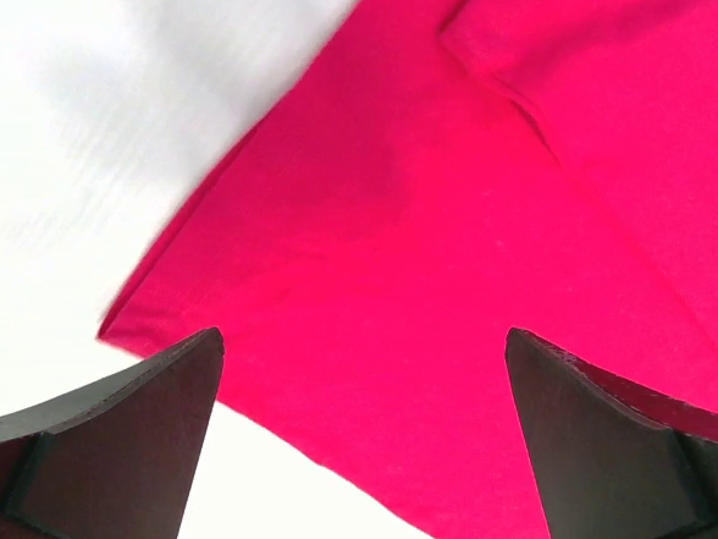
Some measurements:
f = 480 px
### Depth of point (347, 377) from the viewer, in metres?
I'd estimate 0.234 metres.

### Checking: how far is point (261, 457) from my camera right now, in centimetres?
Around 24.6 centimetres.

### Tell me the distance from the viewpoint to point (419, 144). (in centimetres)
I'd estimate 19.4 centimetres.

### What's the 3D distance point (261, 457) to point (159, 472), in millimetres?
Close to 151 millimetres.

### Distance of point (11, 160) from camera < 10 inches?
Yep.

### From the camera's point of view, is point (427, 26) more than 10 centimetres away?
Yep.

